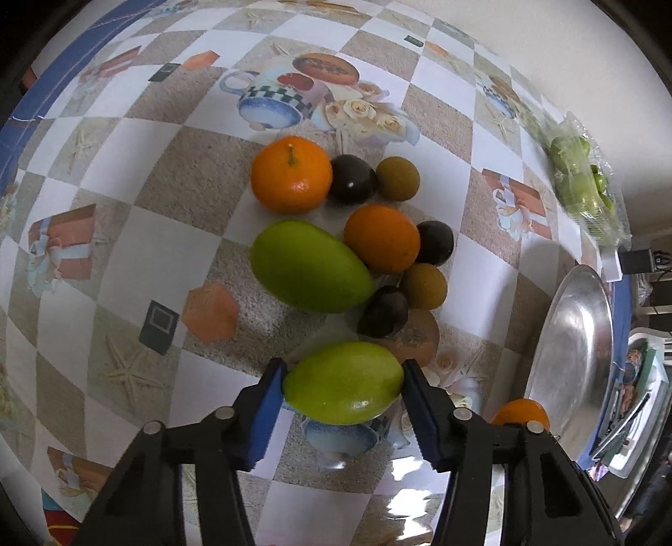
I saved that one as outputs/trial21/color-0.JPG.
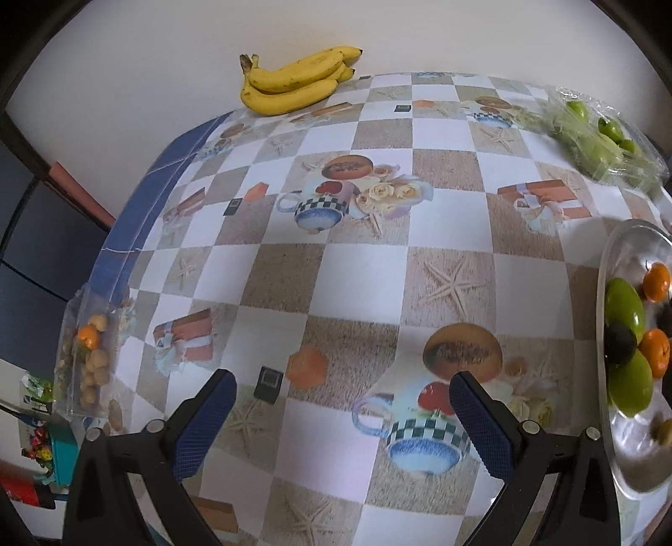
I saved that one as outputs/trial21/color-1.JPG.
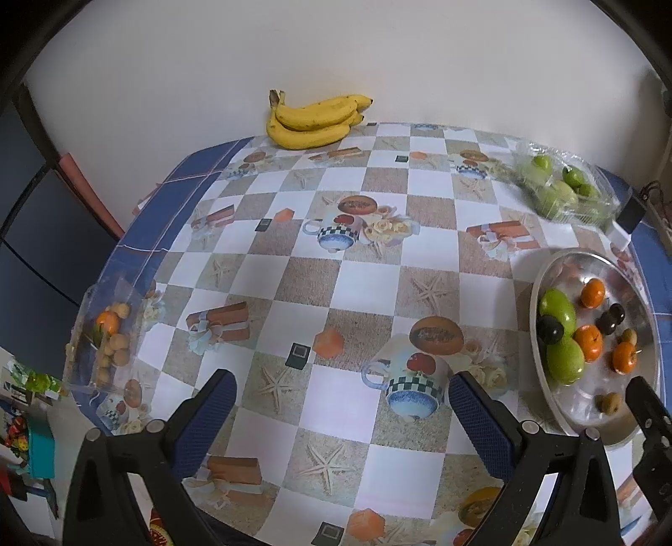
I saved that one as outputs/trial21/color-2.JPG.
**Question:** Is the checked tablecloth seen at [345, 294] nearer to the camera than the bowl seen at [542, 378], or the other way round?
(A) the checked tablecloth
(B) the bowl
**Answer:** B

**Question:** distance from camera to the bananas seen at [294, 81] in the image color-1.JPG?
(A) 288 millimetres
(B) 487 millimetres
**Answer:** A

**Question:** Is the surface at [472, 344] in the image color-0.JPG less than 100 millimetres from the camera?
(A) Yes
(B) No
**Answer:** B

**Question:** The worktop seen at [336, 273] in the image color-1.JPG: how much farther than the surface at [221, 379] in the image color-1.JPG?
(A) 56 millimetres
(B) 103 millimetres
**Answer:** B

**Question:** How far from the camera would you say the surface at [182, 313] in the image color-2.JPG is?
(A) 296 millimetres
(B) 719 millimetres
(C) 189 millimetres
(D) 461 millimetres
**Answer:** A

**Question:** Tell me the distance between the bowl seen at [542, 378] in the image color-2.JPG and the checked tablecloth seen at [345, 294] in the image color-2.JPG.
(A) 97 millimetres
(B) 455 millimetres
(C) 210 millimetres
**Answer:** C

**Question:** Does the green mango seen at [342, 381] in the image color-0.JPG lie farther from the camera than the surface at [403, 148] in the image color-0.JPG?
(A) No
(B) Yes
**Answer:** A

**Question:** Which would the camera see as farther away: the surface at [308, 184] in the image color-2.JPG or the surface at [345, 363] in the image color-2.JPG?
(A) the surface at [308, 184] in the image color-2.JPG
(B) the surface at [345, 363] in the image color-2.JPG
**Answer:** A

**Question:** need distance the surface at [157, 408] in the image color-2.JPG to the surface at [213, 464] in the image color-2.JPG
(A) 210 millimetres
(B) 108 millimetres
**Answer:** B

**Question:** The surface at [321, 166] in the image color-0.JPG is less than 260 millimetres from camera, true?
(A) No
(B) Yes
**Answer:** B

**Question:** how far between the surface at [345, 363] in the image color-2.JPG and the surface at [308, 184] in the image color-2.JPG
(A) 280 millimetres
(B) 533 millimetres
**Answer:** A

